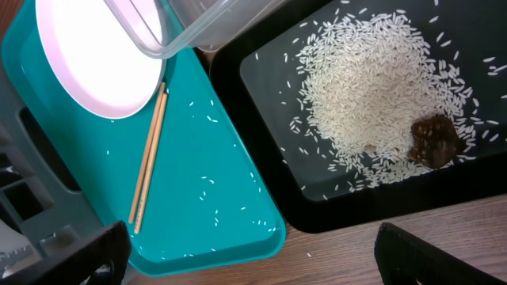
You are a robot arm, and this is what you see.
In the end effector's frame, what's the up/down move from the current aim to the teal tray at pixel 180,245, in centimeters? 22.3 centimetres down
Measure the sideways offset of the chopstick at pixel 162,84 from the jaws. Report lengths in centimeters. 10.1 centimetres left
how far ahead along the gripper direction is the black tray at pixel 462,183
Report lengths in centimeters. 10.5 centimetres
Along the approach direction, how far is the chopstick at pixel 162,84 past the fingertips, in centimeters? 21.7 centimetres
Right or left: which way to slide the gripper toward the black tray at pixel 462,183? right
